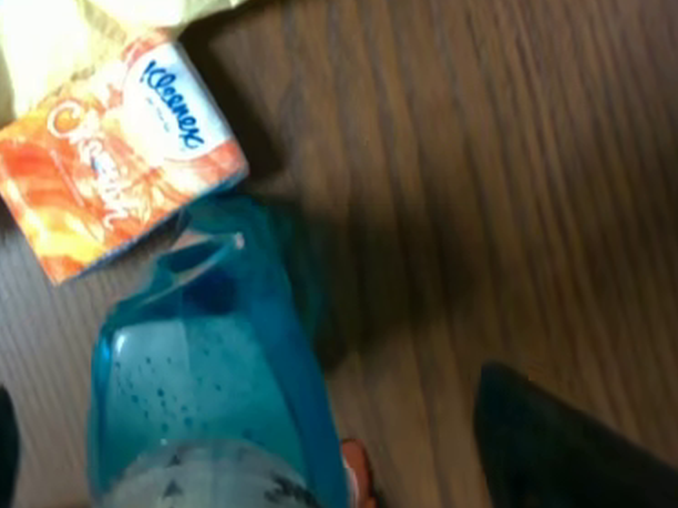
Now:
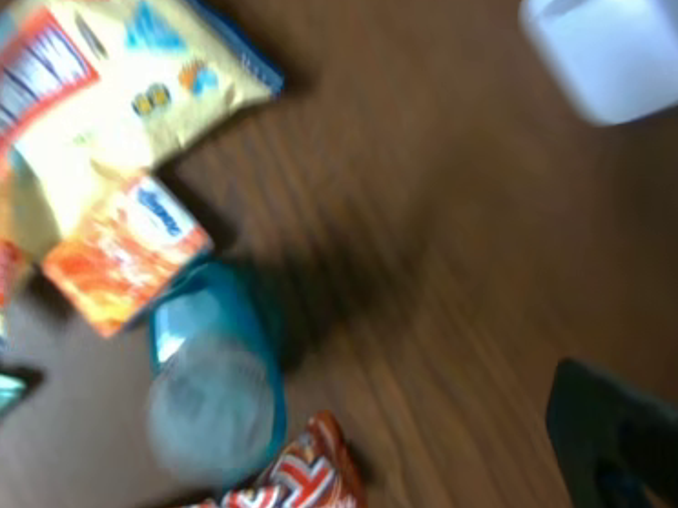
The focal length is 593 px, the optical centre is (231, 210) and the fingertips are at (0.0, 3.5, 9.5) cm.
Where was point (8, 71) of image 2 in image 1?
out of view
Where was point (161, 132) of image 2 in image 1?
out of view
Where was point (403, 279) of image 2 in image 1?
[520, 283]
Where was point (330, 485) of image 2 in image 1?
out of view
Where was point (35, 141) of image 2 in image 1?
out of view
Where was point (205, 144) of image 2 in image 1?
[267, 7]
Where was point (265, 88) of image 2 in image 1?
out of view
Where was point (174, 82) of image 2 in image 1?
out of view
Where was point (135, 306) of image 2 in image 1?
[107, 246]
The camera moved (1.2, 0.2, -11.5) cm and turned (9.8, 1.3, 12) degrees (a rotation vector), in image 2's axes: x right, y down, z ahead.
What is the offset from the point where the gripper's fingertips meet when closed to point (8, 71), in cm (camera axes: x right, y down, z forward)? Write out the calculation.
Same point in image 1: out of view, so can't triangulate
Depth ≈ 27.0 cm
Right of the camera = (x − centre x) × depth ÷ focal length = (8 − 231) × 27.0 ÷ 593 = -10.2 cm
Down from the camera = (y − centre y) × depth ÷ focal length = (71 − 210) × 27.0 ÷ 593 = -6.3 cm
Offset = (right, down, depth) − fingertips = (-10.2, -6.3, 27.0) − (0.0, 3.5, 9.5) = (-10.2, -9.8, 17.5) cm
Between the fingers? no
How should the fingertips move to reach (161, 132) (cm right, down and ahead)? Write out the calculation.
Same point in image 1: out of view, so can't triangulate
Depth ≈ 29.3 cm
Right of the camera = (x − centre x) × depth ÷ focal length = (161 − 231) × 29.3 ÷ 593 = -3.5 cm
Down from the camera = (y − centre y) × depth ÷ focal length = (132 − 210) × 29.3 ÷ 593 = -3.9 cm
Offset = (right, down, depth) − fingertips = (-3.5, -3.9, 29.3) − (0.0, 3.5, 9.5) = (-3.5, -7.4, 19.8) cm
Between the fingers? no
